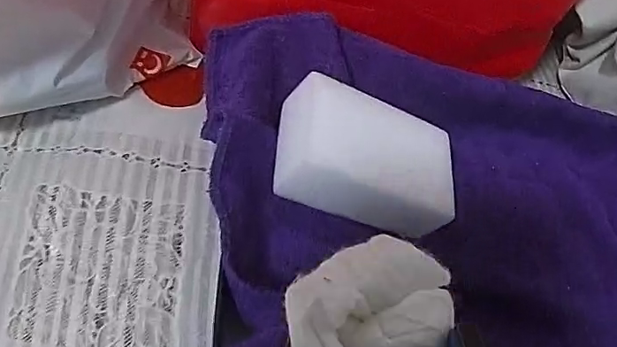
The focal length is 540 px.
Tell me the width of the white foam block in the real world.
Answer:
2.2 inches
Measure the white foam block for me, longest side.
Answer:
3.3 inches
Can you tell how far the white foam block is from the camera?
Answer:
8.9 inches
